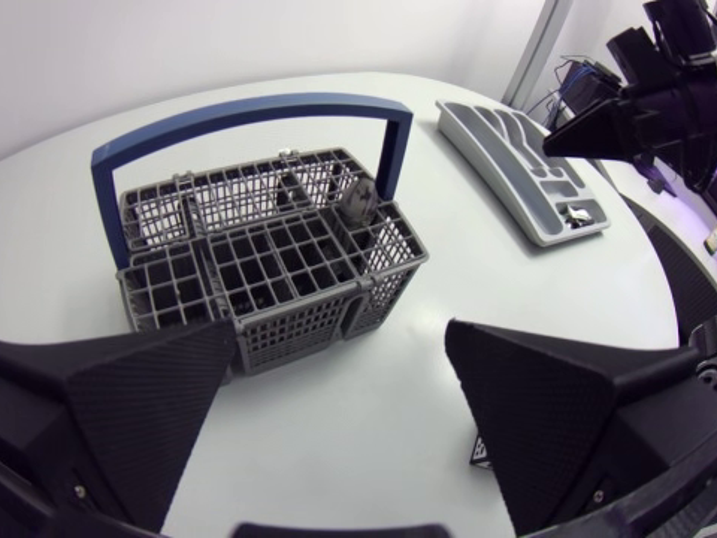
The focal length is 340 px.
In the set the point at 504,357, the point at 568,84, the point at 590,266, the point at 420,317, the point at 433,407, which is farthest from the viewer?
the point at 568,84

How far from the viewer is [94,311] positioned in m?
0.275

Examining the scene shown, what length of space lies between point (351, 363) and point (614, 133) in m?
0.307

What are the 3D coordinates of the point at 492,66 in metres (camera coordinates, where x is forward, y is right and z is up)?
(1.039, 0.518, 0.748)

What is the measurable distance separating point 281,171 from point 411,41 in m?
0.763

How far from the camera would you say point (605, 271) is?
507 millimetres

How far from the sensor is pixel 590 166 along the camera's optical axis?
784 millimetres

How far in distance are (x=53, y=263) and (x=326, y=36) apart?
700 millimetres

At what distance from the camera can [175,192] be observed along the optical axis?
0.823 feet

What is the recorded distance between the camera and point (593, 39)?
1.322 metres

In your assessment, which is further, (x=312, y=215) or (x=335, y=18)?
(x=335, y=18)

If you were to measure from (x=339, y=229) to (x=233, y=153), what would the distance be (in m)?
0.300

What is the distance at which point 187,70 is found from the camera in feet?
1.691

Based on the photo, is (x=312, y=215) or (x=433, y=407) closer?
(x=312, y=215)

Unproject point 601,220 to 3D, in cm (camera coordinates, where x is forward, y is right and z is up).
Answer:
(57.6, 51.4, 9.1)

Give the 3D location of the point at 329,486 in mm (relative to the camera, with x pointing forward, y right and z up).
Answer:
(246, -22, -186)

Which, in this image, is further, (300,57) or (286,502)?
(300,57)

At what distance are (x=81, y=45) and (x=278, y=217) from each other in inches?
20.96

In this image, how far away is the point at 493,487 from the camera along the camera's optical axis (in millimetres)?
266

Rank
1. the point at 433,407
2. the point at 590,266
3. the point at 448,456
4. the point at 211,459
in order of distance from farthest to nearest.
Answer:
1. the point at 590,266
2. the point at 433,407
3. the point at 448,456
4. the point at 211,459

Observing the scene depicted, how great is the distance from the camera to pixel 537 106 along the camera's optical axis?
4.191ft

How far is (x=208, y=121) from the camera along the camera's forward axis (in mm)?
148

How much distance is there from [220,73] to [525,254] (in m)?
0.661
